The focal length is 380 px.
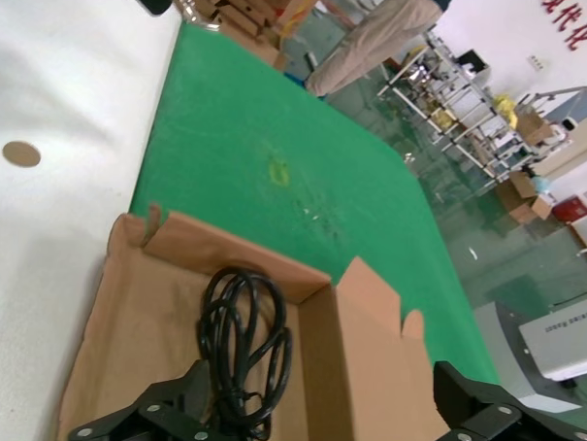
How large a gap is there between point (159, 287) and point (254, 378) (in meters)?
0.11

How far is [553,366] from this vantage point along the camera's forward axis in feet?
6.39

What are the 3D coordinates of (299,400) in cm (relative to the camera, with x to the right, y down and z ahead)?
(0.5, 16.2, 34.1)

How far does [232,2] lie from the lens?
1.42 m

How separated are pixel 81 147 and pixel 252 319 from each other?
22.3 cm

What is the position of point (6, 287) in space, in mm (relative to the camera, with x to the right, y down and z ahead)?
(-190, 44, 249)

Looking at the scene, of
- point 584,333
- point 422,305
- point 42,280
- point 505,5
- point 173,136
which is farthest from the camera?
point 505,5

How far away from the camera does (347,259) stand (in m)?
0.52

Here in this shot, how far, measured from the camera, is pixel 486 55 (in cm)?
467.5

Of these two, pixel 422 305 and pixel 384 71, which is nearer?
pixel 422 305

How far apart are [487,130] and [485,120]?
58.0 cm

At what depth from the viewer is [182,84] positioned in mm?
500

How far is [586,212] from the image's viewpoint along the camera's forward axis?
222.22 inches

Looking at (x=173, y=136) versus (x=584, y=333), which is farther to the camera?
(x=584, y=333)

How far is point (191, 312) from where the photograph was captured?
1.044ft

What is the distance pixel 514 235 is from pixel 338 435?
4802 mm

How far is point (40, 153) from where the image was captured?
1.041 feet

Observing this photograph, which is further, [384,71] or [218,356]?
[384,71]

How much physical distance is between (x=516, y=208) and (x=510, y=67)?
5.848 feet

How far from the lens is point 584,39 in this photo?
177.22 inches

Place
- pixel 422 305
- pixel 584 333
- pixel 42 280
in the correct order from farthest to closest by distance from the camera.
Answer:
pixel 584 333 > pixel 422 305 > pixel 42 280

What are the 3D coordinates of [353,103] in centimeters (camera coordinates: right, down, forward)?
(57.2, -111.2, 361.1)

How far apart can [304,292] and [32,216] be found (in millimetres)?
245
